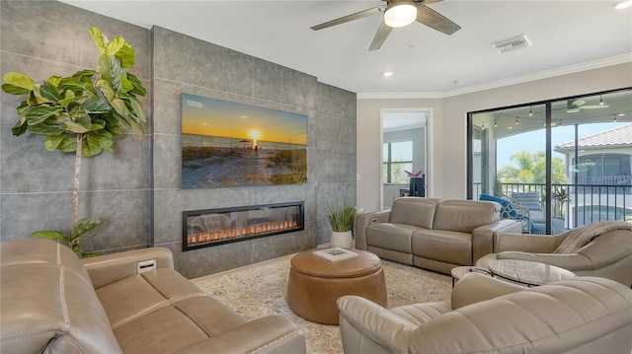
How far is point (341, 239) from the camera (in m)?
4.262
